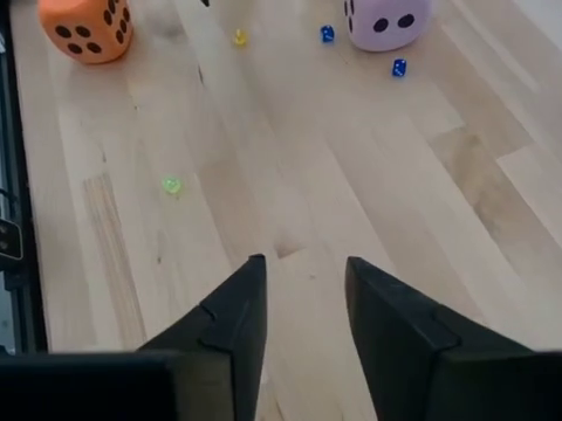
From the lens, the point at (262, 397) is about 32.0 cm away.
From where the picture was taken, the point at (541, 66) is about 41.4 cm away.
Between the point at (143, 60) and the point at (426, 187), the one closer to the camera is the point at (426, 187).
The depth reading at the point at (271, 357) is 33.1 cm.
